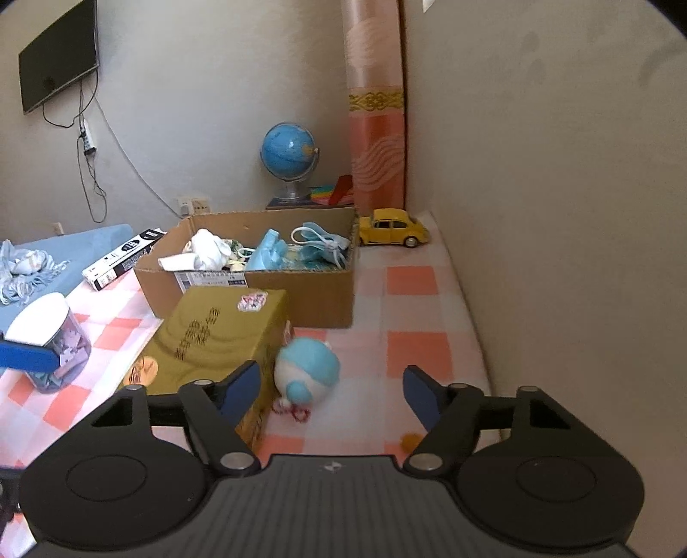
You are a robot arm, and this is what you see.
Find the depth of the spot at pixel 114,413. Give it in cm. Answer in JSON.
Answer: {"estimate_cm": 6.7}
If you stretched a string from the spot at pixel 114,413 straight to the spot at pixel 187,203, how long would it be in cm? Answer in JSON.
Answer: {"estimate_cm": 150.2}
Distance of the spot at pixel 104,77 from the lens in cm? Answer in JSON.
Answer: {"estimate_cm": 95.1}
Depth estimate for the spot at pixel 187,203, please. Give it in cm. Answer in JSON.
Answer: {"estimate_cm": 135.5}
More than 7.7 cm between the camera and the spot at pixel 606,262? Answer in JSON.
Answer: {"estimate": true}
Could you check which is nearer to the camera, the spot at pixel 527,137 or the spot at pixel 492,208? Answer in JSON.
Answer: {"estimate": "spot at pixel 527,137"}
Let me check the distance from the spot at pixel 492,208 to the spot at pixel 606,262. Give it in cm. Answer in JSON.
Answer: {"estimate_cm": 15.5}
